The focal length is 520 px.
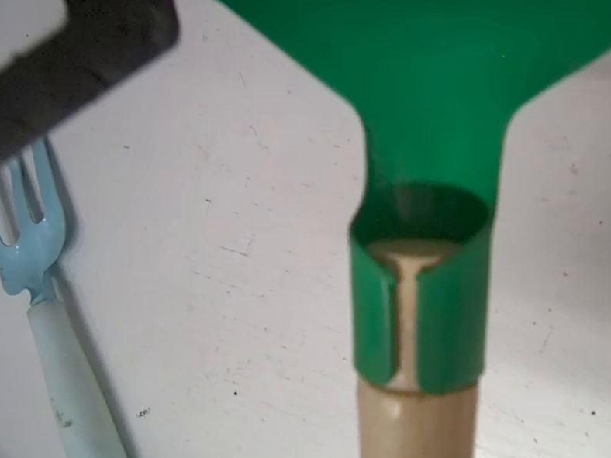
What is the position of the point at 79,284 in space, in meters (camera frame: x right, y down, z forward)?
(-0.123, 0.031, 0.322)

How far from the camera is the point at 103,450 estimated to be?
28.4 centimetres

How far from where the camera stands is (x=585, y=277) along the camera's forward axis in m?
0.169

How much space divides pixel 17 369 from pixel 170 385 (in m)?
0.128

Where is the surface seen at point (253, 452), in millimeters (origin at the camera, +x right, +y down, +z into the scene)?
(-23, 99, 249)

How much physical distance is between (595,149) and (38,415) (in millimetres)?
337

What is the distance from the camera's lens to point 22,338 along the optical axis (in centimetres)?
35.2

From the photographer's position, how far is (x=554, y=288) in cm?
17.5

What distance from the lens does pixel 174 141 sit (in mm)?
284

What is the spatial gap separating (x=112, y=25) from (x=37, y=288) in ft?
0.909

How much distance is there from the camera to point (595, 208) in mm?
169

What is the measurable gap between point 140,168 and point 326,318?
13.1cm

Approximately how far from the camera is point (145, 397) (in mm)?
290

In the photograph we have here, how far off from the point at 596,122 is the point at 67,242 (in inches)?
11.18

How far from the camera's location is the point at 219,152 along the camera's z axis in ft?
0.877

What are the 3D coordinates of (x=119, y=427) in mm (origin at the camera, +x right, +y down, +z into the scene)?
(-98, 102, 301)

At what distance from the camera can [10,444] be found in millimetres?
355

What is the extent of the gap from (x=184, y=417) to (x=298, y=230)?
11.2 centimetres
